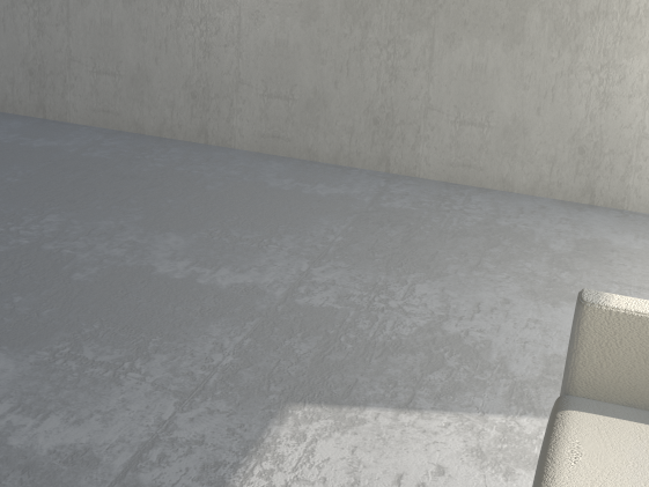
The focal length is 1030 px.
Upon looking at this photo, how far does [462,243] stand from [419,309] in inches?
29.2

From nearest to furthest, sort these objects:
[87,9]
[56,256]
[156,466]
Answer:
[156,466]
[56,256]
[87,9]

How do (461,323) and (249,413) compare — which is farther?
(461,323)

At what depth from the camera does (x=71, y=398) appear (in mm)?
2892

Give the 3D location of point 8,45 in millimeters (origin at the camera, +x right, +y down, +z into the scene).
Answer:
(-1770, -1109, 5642)

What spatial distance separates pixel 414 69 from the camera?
5.00 metres

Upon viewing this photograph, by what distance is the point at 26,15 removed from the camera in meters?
5.55

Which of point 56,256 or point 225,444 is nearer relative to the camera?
point 225,444

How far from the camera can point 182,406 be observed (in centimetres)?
290

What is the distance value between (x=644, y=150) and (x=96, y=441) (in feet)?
10.2

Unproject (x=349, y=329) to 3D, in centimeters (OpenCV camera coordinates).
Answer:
(8, 29, 346)

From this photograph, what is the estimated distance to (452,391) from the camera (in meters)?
3.12

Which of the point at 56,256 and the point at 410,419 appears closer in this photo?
the point at 410,419

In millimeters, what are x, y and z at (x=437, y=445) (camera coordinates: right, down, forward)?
(306, 549, 2822)

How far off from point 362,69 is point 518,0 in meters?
0.82

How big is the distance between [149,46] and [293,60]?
2.65ft

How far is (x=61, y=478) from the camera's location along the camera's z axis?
253 centimetres

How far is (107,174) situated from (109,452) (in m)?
2.42

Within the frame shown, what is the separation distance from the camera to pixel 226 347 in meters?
3.26

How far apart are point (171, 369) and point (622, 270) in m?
1.99

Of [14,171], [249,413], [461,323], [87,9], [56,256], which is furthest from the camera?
[87,9]

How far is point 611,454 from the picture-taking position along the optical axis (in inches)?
83.7

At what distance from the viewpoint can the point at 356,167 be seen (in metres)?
5.25
